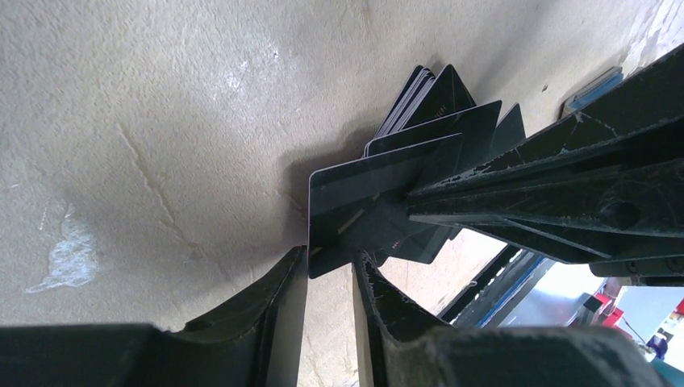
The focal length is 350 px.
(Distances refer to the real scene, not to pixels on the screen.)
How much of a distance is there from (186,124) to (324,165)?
0.184ft

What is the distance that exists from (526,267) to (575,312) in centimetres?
48.0

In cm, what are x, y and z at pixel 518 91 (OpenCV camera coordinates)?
(10.0, -6.2, 20.2)

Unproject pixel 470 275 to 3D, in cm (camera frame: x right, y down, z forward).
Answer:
(10.7, 6.9, 30.2)

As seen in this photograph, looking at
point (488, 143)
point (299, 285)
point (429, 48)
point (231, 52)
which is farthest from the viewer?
point (488, 143)

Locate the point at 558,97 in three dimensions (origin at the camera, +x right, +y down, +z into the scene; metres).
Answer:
(0.145, -0.068, 0.235)

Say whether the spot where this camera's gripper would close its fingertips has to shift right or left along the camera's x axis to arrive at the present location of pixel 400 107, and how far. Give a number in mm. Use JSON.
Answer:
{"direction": "right", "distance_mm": 30}

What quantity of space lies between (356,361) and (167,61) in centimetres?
22.9

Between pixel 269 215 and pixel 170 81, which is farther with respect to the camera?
pixel 269 215

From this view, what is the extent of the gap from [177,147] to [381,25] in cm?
8.3

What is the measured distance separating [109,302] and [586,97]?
0.30 metres

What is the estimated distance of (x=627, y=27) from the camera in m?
0.25

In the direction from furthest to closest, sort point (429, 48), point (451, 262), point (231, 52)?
point (451, 262) → point (429, 48) → point (231, 52)

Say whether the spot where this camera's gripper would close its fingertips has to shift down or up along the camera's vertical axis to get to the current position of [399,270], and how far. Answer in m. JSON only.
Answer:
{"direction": "down", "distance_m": 0.023}

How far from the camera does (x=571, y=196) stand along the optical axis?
11.0cm

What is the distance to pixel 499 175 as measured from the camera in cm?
12.6

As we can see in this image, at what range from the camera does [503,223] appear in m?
0.15

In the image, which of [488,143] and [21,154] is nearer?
[21,154]

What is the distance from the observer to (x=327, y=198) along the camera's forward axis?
0.449 ft

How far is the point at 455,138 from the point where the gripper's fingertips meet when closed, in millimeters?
81

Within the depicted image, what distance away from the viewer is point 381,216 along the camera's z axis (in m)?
0.16

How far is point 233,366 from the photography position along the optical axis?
0.05 metres

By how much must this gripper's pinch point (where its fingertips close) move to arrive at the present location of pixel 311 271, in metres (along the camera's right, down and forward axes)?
(-0.008, 0.009, 0.007)

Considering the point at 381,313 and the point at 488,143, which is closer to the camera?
the point at 381,313

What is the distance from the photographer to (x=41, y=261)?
0.10 metres

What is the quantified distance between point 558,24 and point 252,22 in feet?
0.59

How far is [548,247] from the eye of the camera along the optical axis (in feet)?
0.50
